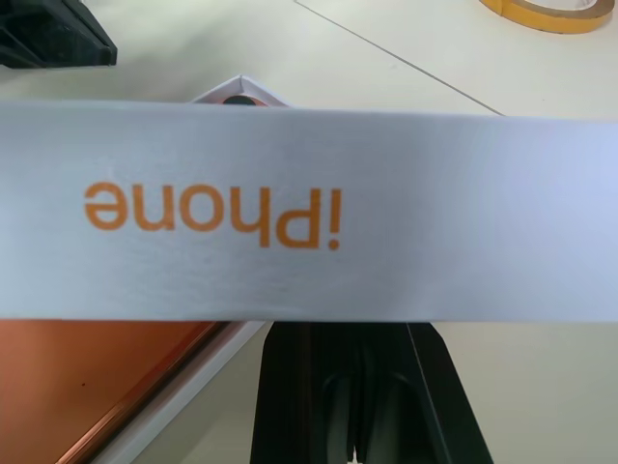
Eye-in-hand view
- Tell me how far into the scene the point at 301,208 sits, measured from the camera. (Unit: metres) Number only.
= 0.054
- Tell me how far into the scene the point at 402,342 sits, measured from the camera. (Unit: metres) Number only.
= 0.064
- Tell me how far into the scene the point at 346,442 sits, measured from the camera. (Unit: metres) Number only.
= 0.063
- Tell me how far into the scene the point at 222,303 sits, measured from the camera. (Unit: metres) Number only.
= 0.058
- Tell me how far into the scene the point at 439,216 sits, measured from the camera. (Unit: metres) Number only.
= 0.054
- Tell me how far into the scene the point at 589,318 sits, measured from the camera. (Unit: metres) Number only.
= 0.061
- distance from camera to the point at 599,155, in metres? Number only.
= 0.054
